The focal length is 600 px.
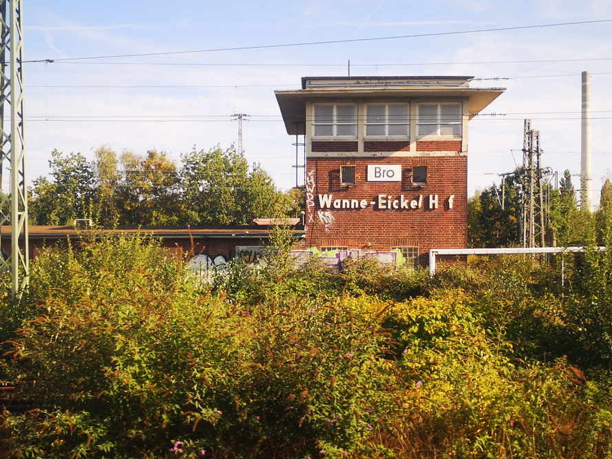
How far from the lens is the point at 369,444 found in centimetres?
744

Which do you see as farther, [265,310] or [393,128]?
[393,128]

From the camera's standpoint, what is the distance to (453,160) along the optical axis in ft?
88.7

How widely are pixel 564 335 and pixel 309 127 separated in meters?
18.4

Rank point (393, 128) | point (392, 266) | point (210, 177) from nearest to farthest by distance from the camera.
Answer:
point (392, 266)
point (393, 128)
point (210, 177)

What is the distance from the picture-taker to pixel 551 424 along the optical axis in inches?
307

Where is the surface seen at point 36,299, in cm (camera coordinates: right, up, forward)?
(-593, -154, 1327)

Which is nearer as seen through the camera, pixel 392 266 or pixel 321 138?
pixel 392 266

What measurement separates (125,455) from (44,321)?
7.80 feet

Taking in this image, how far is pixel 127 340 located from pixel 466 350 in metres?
5.25

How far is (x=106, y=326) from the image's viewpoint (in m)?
7.97

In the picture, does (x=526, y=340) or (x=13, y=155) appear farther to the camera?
(x=13, y=155)

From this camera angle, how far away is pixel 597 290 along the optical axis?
9.94 m

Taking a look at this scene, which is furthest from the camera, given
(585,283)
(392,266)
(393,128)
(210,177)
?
(210,177)

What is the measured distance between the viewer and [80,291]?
35.5ft

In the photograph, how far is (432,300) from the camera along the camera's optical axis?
13.2 meters

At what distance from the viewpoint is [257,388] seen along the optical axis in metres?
7.87

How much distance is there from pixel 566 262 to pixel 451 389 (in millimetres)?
4412

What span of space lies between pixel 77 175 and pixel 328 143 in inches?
1335

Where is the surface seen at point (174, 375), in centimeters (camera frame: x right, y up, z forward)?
(-171, -191, 780)

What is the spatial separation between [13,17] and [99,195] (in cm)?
3933

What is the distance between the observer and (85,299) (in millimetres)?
8899

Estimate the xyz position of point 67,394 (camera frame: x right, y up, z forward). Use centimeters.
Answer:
(-313, -217, 789)
